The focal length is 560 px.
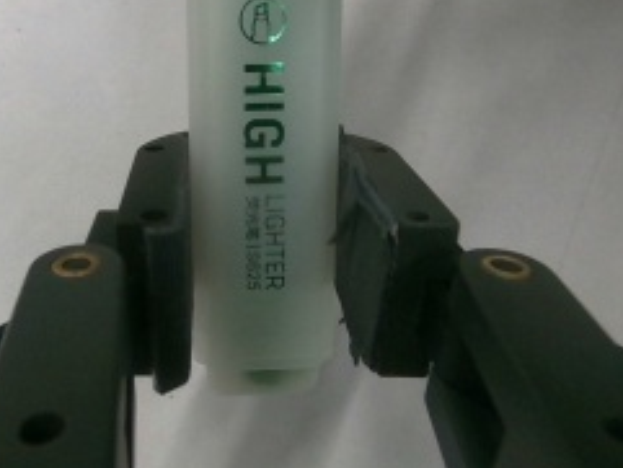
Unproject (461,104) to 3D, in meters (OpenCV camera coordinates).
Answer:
(0.040, -0.035, 0.161)

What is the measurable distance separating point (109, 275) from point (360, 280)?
0.125ft

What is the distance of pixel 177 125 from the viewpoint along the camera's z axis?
0.513 ft

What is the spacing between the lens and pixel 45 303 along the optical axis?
2.45 inches

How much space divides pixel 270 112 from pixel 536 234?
87 millimetres

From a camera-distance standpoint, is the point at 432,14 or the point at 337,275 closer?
the point at 337,275

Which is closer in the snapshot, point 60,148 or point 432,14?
point 60,148

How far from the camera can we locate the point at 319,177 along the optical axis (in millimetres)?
91

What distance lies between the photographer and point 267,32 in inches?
3.31

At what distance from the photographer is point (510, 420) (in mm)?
63

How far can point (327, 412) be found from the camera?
128mm

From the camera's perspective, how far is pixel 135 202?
3.13 inches

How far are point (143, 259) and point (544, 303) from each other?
0.051 metres

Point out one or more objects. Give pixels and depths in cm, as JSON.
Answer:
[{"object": "highlighter", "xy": [264, 159], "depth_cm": 8.9}]

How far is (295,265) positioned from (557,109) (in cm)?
10.3

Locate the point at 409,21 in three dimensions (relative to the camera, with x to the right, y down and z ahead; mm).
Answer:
(28, -63, 172)

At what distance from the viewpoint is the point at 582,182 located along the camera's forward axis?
0.500 ft

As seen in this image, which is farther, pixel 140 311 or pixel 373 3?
pixel 373 3
